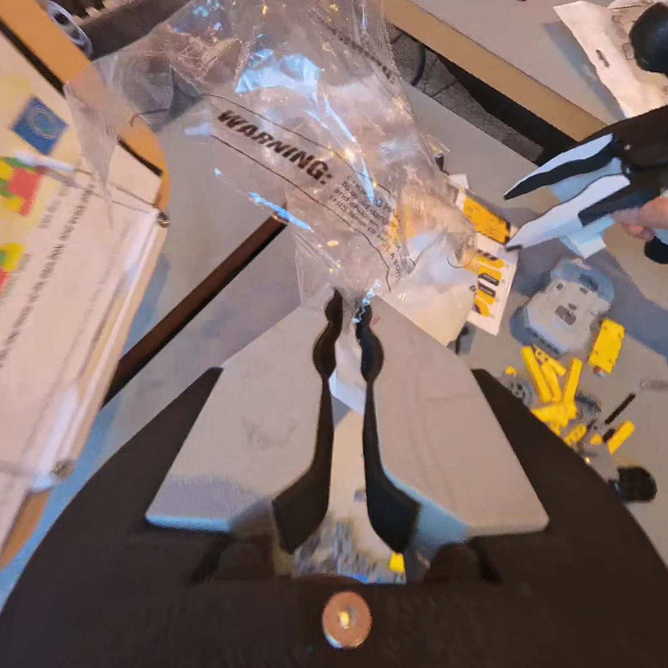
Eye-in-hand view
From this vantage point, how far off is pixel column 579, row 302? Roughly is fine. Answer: About 0.39m.
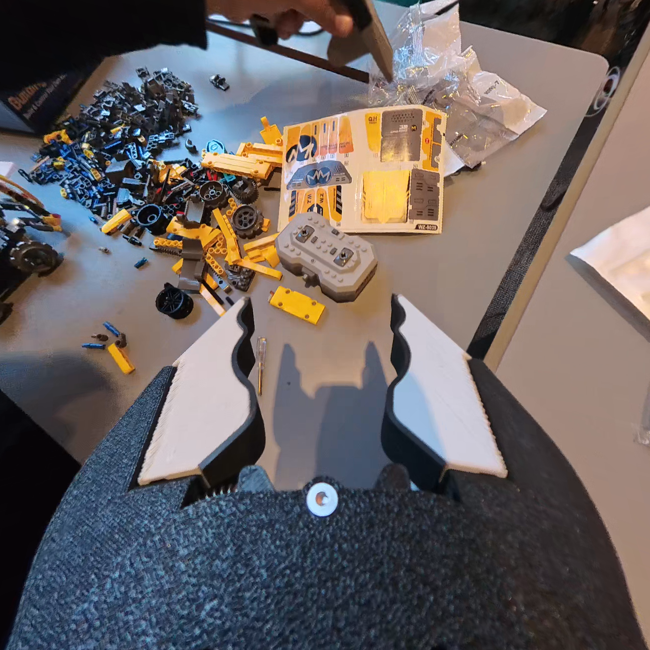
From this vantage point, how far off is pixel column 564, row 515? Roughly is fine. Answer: About 0.05m.
